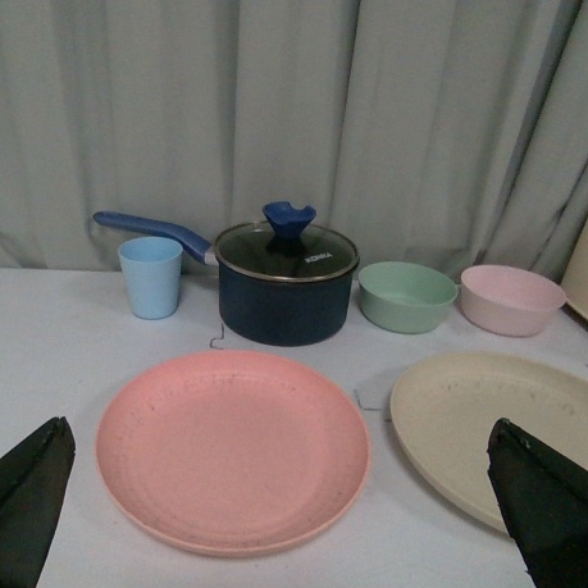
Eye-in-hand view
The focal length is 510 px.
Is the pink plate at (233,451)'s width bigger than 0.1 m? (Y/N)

Y

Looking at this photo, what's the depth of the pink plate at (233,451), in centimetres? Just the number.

43.9

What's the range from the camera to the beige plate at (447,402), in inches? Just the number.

19.6

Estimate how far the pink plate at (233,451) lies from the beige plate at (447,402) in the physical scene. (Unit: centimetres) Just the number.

22.1

